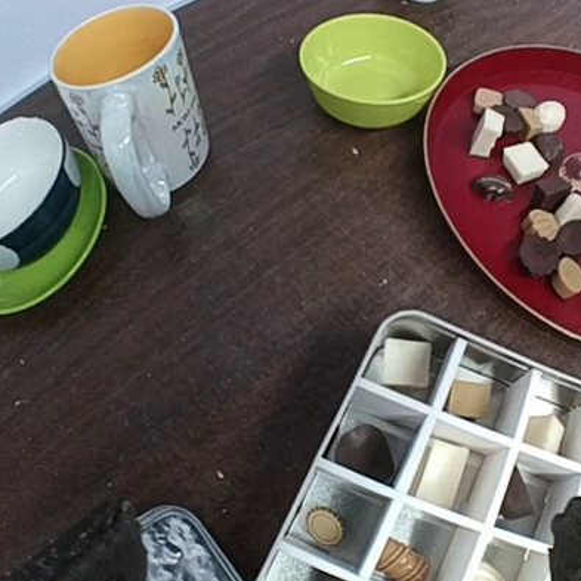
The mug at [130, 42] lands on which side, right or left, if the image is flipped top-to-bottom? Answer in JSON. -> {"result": "left"}
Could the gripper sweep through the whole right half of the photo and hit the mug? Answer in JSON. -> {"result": "no"}
